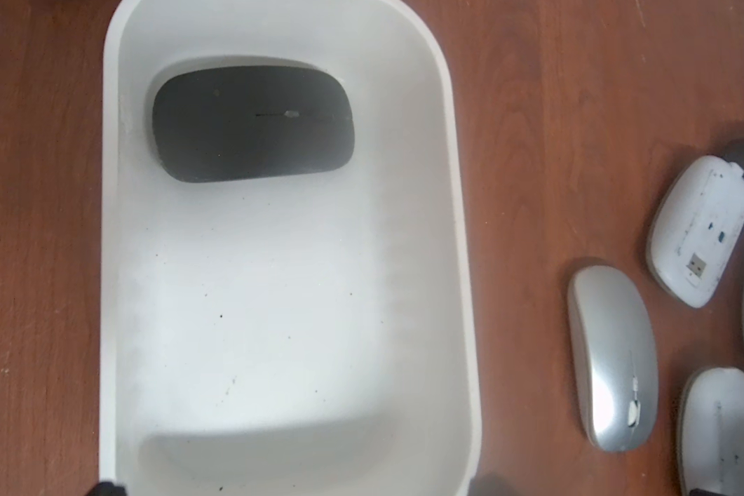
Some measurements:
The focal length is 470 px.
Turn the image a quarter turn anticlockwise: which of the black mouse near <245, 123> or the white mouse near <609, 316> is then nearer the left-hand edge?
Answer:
the black mouse
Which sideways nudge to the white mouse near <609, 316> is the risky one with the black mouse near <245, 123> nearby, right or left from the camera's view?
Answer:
left
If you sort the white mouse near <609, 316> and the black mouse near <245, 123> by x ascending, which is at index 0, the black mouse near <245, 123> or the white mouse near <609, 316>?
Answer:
the black mouse
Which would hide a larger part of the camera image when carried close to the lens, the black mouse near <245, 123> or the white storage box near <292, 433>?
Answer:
the white storage box
